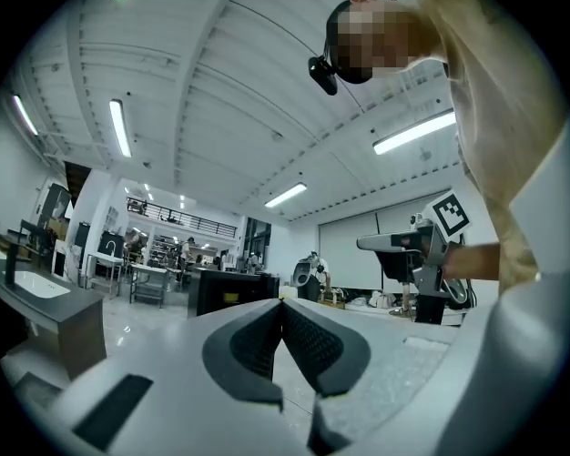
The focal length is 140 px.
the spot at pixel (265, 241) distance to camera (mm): 5352
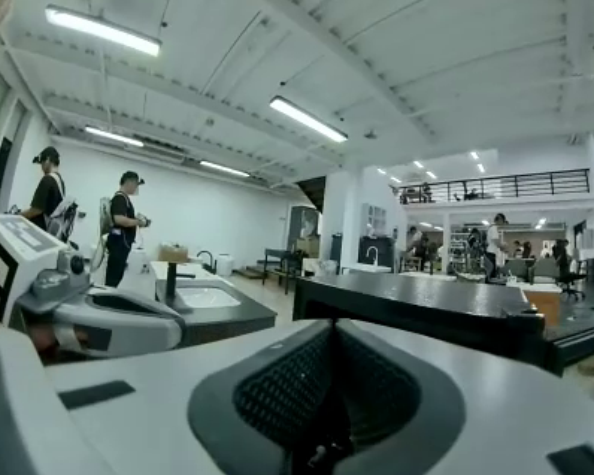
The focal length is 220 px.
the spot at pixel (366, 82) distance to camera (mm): 1803
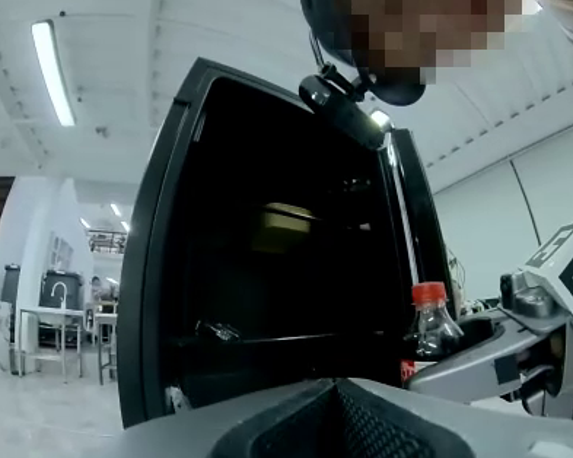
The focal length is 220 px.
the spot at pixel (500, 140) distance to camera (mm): 2048
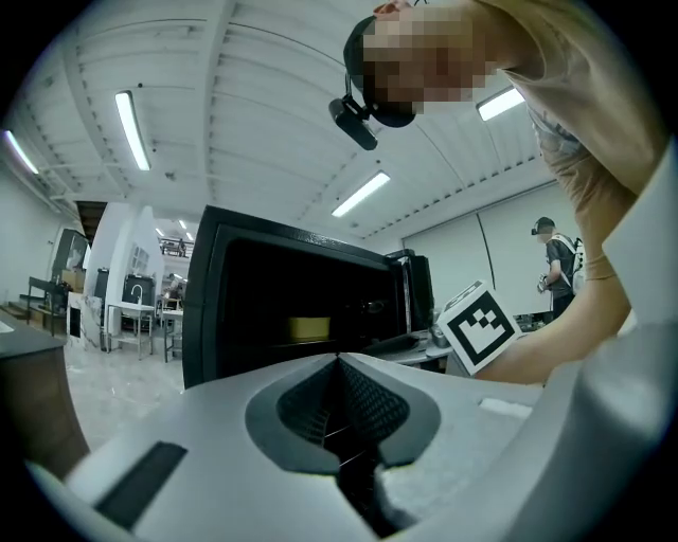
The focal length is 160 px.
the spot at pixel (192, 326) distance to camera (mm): 121
